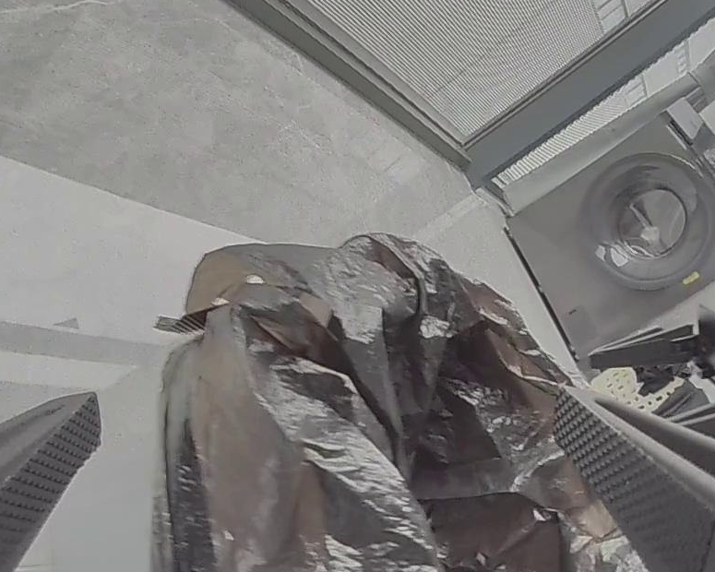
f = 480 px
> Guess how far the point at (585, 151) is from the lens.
Maybe 166.0 centimetres.
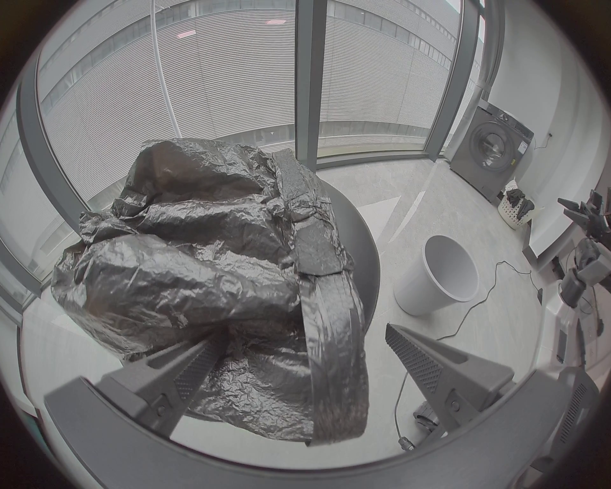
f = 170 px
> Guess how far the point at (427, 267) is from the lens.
Maybe 36.3 centimetres.
